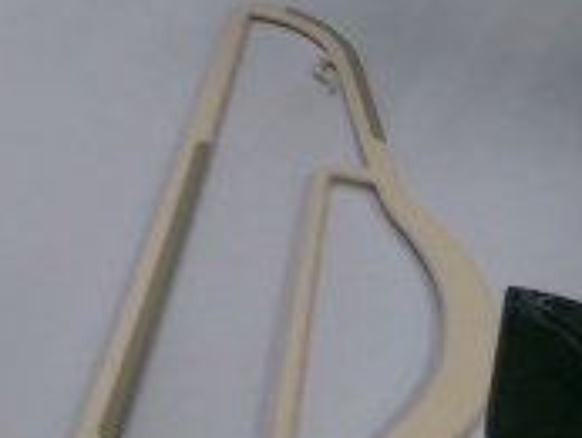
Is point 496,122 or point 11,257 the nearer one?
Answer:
point 11,257
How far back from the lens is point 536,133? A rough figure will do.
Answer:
roughly 14 inches
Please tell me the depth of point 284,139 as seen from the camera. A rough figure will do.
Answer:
roughly 13 inches
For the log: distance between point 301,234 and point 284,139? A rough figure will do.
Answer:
roughly 2 inches
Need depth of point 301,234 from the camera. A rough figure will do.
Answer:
roughly 11 inches
